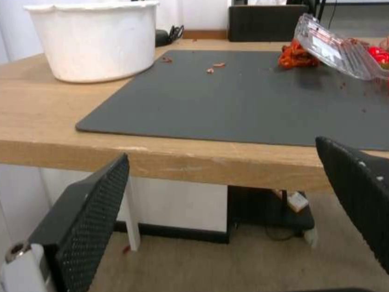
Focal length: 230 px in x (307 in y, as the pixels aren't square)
Input: What's the real length of the large white bowl at <93, 38>, longest dimension, in cm? Answer in a sentence.
Output: That's around 19.5 cm.
Input: How far does the large white bowl at <93, 38> lie from the point of view of this shot, in cm? Answer in a sentence.
Output: It's 35.9 cm away.
